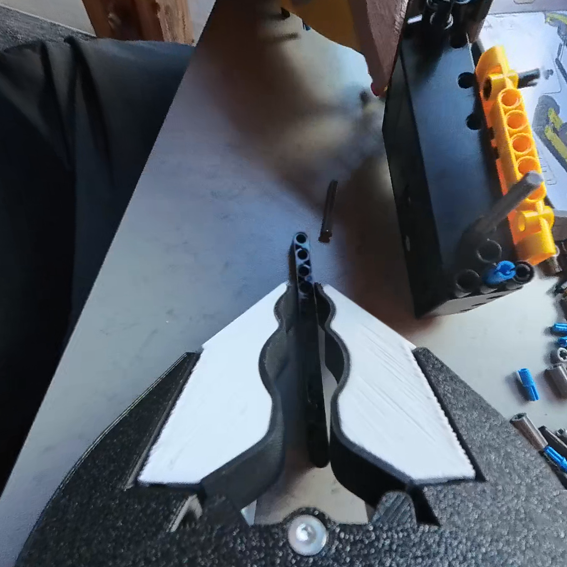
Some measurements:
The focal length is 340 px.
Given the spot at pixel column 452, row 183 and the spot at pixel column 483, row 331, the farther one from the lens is the spot at pixel column 483, row 331.
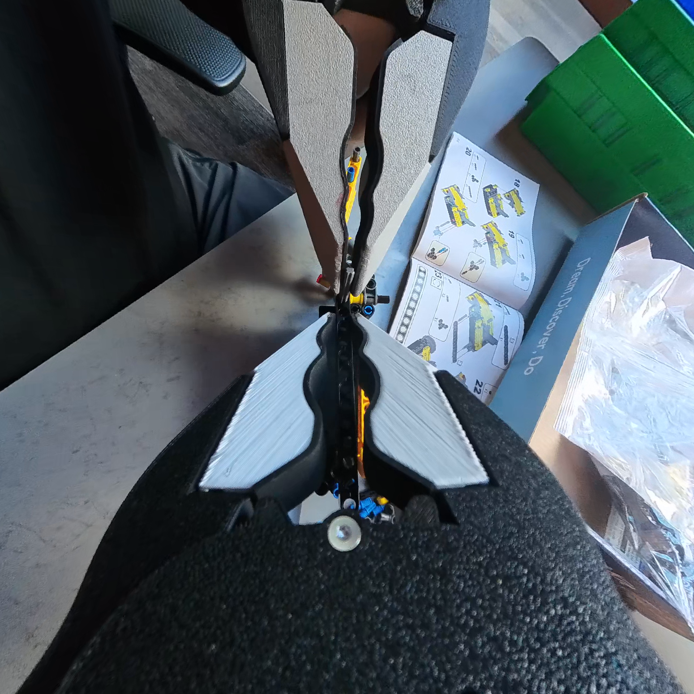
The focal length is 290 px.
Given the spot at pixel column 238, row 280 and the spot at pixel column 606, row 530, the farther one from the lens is the spot at pixel column 606, row 530.
